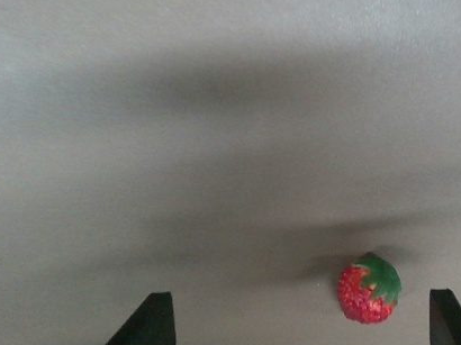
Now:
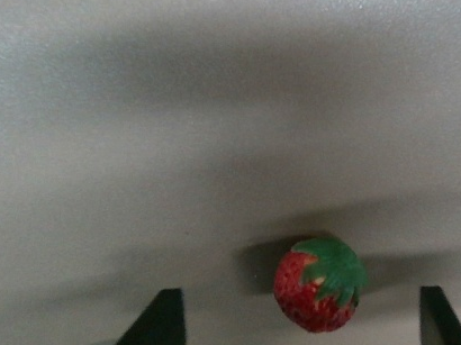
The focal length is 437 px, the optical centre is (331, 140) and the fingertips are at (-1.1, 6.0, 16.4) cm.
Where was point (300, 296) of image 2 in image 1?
[359, 297]
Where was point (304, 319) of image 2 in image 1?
[360, 314]
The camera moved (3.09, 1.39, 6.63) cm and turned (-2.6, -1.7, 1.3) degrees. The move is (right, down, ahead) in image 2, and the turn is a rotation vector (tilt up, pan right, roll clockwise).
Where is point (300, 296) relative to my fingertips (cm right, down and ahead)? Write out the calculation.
Same point in image 1: (359, 297)
Lens distortion: small
Without the rotation = (359, 297) rotated by (2.6, 1.7, -1.3) degrees = (375, 274)
Parallax in x = 375 - 300 = 75 px
Pixels from centre = 375 - 331 = 44 px
Depth = (focal length × move right - pixels from centre × move ahead) / parallax = (437 × 3.09 - 44 × 6.63) / 75 = (1350.33 - 291.72) / 75 = 1058.61 / 75 = 14.1 cm
Right of the camera = (x - centre x) × depth / focal length = (300 - 331) × 14.1 / 437 = -1.0 cm
Down from the camera = (y - centre y) × depth / focal length = (296 - 140) × 14.1 / 437 = 5.0 cm
From the fingertips = (right, down, depth) - fingertips = (-1.0, 5.0, 14.1) - (-1.1, 6.0, 16.4) = (0.1, -1.0, -2.3) cm
Between the fingers? maybe
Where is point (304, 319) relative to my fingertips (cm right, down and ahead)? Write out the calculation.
Same point in image 1: (360, 314)
Lens distortion: small
Without the rotation = (360, 314) rotated by (2.6, 1.7, -1.3) degrees = (376, 291)
Parallax in x = 376 - 304 = 72 px
Pixels from centre = 376 - 331 = 45 px
Depth = (focal length × move right - pixels from centre × move ahead) / parallax = (437 × 3.09 - 45 × 6.63) / 72 = (1350.33 - 298.35) / 72 = 1051.98 / 72 = 14.6 cm
Right of the camera = (x - centre x) × depth / focal length = (304 - 331) × 14.6 / 437 = -0.9 cm
Down from the camera = (y - centre y) × depth / focal length = (319 - 140) × 14.6 / 437 = 6.0 cm
From the fingertips = (right, down, depth) - fingertips = (-0.9, 6.0, 14.6) - (-1.1, 6.0, 16.4) = (0.2, 0.0, -1.8) cm
Between the fingers? yes
